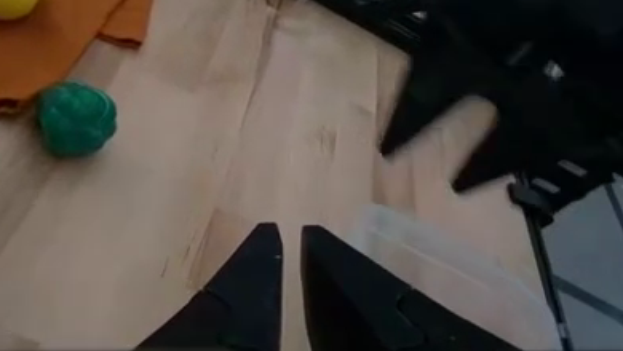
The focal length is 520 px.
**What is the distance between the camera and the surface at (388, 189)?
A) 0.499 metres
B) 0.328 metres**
A

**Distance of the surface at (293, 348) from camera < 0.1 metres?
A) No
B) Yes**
A

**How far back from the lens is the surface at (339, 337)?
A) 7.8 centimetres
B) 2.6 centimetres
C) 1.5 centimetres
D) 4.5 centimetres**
A

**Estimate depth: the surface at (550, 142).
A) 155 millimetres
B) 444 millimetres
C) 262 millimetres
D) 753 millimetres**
C

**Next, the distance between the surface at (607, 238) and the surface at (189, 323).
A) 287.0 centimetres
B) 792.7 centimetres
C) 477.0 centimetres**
A

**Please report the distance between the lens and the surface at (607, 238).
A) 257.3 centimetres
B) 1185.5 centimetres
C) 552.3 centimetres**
A

